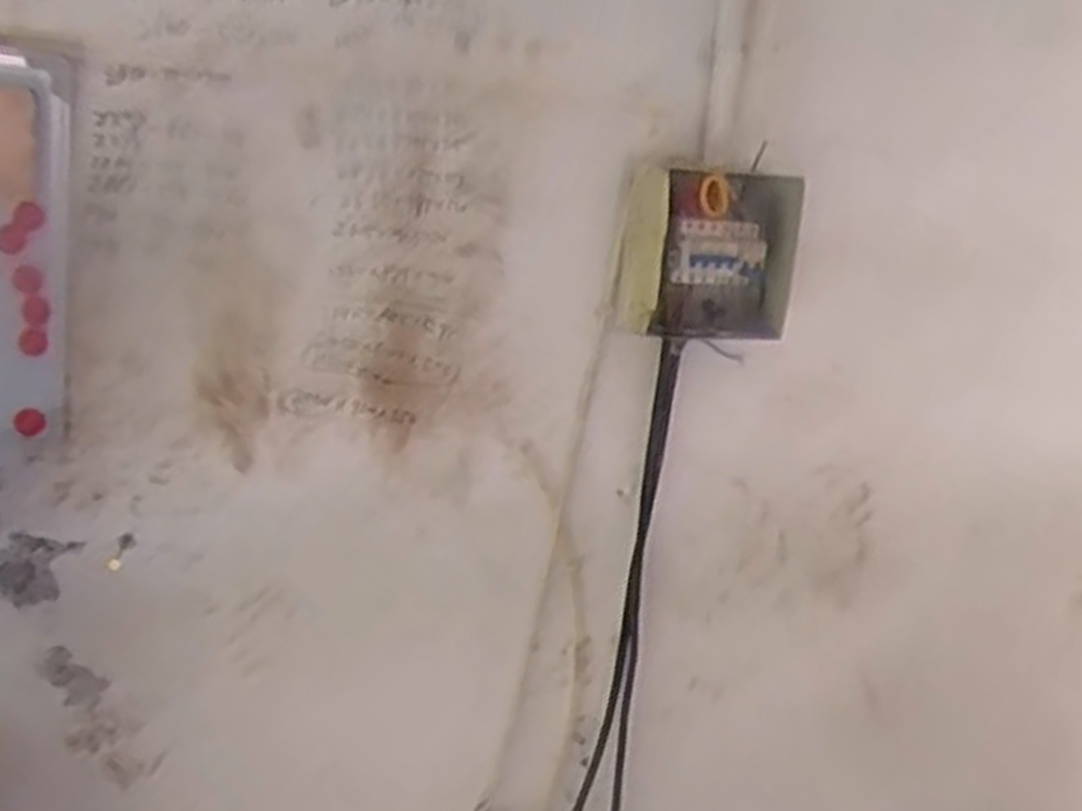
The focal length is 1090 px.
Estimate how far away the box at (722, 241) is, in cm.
134.1
